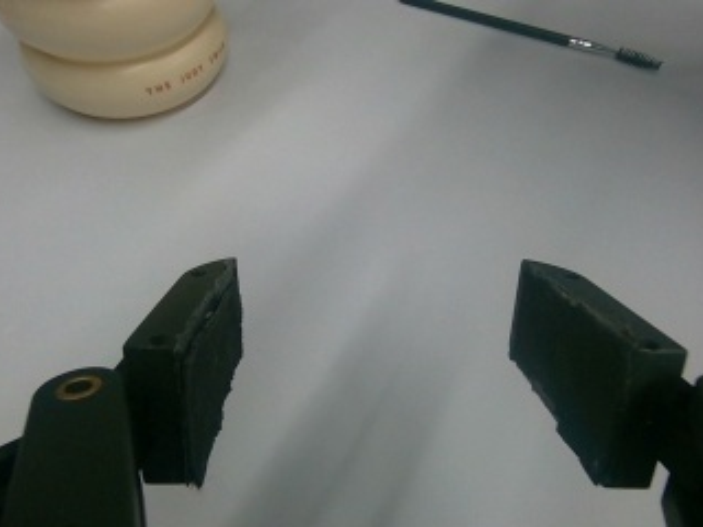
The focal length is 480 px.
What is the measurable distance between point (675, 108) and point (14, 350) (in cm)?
35.8

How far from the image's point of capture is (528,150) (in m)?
0.255

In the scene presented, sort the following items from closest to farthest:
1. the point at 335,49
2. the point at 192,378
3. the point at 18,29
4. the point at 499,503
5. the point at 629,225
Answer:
1. the point at 192,378
2. the point at 499,503
3. the point at 18,29
4. the point at 629,225
5. the point at 335,49

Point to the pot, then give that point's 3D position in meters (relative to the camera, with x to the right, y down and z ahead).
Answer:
(119, 53), at (-0.103, -0.093, 0.208)

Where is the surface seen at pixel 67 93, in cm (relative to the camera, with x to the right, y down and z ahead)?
(-13.7, -8.2, 22.3)

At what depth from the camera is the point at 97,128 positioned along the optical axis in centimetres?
23.6

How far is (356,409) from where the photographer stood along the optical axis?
174 millimetres

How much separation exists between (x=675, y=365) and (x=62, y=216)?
0.737ft

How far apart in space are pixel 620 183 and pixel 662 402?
209 millimetres

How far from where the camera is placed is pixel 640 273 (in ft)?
0.718

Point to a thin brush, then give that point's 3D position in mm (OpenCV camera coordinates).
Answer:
(532, 29), at (118, -153, 314)

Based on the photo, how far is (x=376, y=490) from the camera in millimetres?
160

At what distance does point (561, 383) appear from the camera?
3.36 inches

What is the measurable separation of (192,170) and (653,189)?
0.232m

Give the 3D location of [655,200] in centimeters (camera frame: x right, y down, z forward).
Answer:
(15.3, -3.2, 24.4)

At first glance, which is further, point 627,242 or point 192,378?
point 627,242

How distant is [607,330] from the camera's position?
0.076 m

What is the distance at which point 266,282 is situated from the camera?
0.199m

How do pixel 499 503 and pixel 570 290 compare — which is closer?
pixel 570 290
